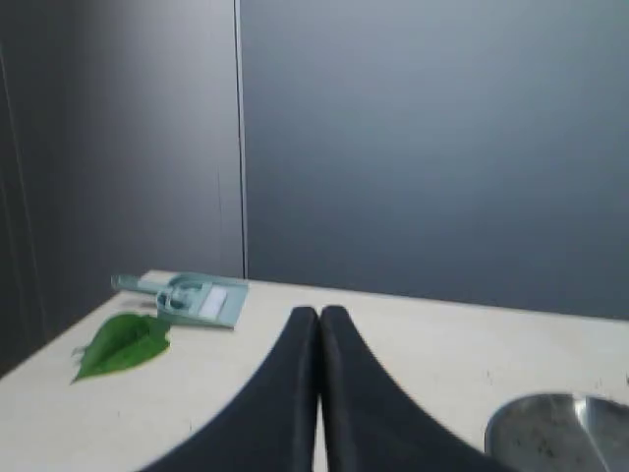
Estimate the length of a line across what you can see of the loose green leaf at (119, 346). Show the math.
Real size ≈ 6.4 cm
Endpoints: (113, 317), (125, 370)
Size in pixels = √((125 − 113)² + (370 − 317)²) = 54 px
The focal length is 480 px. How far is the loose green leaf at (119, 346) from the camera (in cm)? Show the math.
Distance = focal length × real size / size in pixels = 480 × 6.4 / 54 = 56.9 cm
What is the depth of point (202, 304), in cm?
63.6
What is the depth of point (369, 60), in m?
0.922
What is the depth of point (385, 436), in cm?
6.6
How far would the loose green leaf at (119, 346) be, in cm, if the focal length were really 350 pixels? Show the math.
Distance = focal length × real size / size in pixels = 350 × 6.4 / 54 = 41.5 cm
